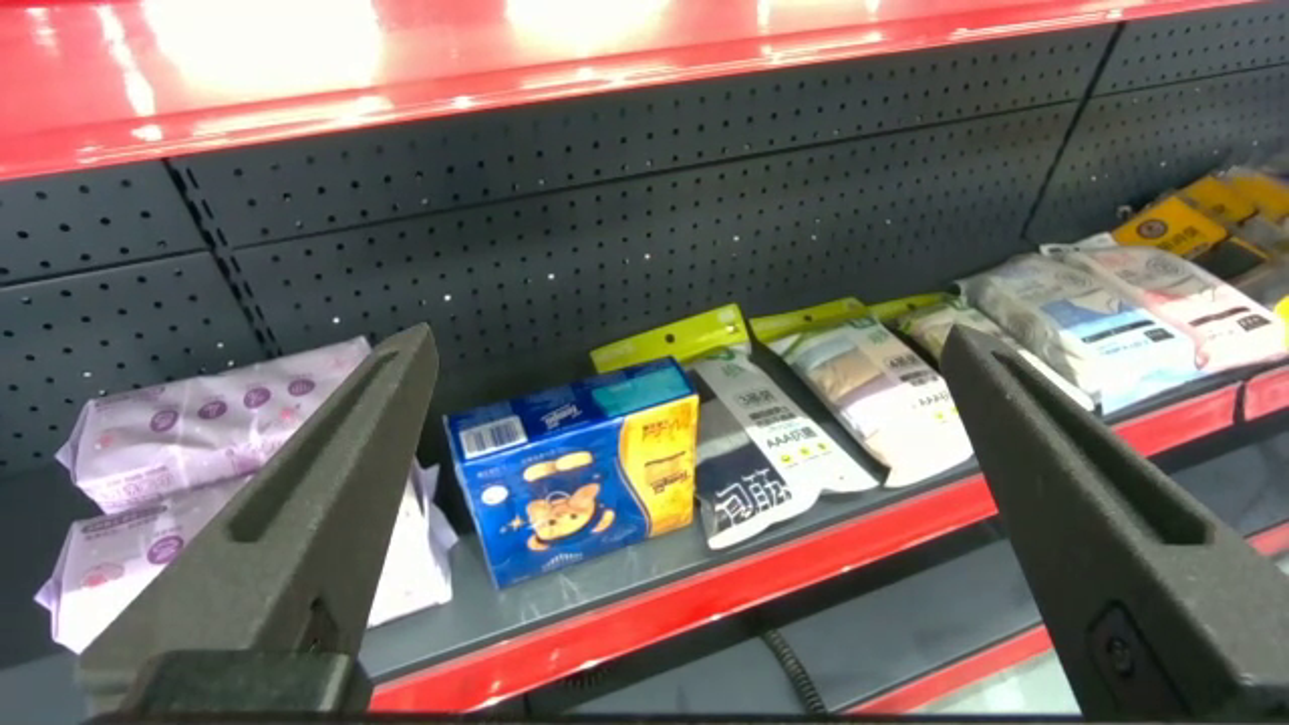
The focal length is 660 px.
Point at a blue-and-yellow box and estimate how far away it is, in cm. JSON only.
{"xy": [570, 484], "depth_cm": 43.8}
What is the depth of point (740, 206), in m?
0.63
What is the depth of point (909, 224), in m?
0.72
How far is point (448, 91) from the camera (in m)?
0.19
